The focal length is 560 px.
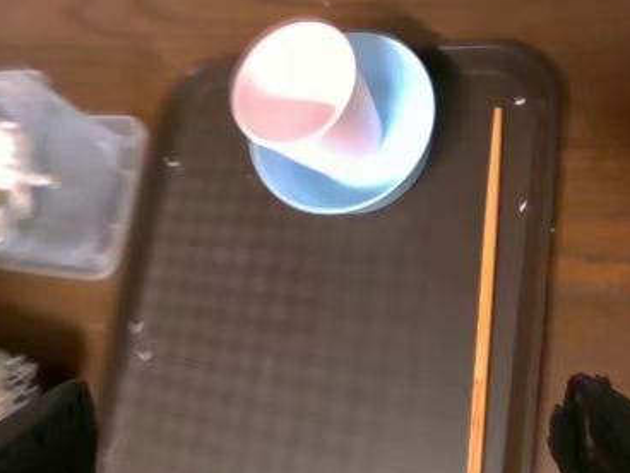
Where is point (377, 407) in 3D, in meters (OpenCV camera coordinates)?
(0.038, 0.104, 0.342)

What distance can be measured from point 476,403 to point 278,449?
0.131 m

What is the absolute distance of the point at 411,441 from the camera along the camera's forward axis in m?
0.330

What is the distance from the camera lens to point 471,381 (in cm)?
32.4

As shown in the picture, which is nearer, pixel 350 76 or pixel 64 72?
pixel 350 76

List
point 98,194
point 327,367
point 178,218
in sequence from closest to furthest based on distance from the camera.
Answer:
point 327,367 → point 178,218 → point 98,194

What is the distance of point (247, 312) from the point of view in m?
0.391

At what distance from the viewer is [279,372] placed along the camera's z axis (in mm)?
372

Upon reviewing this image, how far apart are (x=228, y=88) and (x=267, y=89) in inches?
4.99

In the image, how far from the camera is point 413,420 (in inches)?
13.08

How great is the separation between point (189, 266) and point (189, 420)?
110 millimetres

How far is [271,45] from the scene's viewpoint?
0.324m

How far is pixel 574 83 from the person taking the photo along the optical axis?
0.338 meters

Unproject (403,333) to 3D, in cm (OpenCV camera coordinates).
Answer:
(5.5, 6.0, 34.5)

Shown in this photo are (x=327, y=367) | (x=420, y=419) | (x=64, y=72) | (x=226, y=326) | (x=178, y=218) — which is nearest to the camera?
(x=420, y=419)

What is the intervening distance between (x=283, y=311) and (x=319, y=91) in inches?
5.96

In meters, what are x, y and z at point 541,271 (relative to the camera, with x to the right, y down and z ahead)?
(0.131, 0.020, 0.320)

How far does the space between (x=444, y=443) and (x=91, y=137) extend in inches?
14.49

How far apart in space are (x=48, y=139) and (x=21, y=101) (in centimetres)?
5.8

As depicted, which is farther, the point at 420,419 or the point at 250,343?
the point at 250,343

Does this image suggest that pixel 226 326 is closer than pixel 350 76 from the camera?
No

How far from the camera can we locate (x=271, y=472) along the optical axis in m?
0.359

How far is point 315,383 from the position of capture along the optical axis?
0.361m
